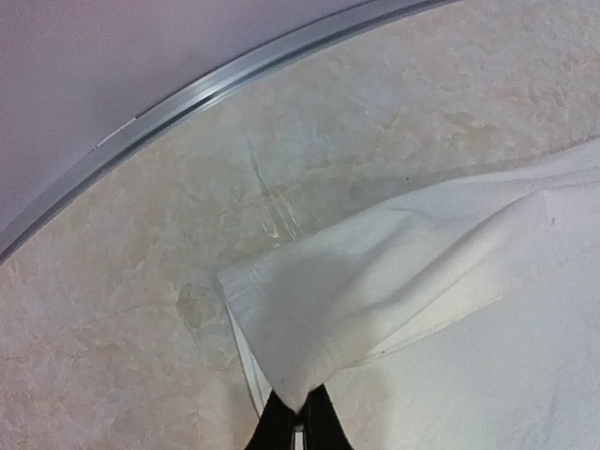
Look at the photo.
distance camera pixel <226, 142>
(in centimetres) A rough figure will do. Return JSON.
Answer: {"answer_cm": 23}
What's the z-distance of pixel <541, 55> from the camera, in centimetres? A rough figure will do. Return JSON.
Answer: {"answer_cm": 24}
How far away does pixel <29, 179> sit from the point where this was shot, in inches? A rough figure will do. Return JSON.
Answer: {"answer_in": 8}
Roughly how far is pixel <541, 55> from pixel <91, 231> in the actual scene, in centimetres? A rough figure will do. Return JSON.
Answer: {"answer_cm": 46}
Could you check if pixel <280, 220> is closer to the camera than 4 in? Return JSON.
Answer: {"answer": false}
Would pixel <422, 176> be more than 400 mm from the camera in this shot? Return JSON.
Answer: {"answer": false}
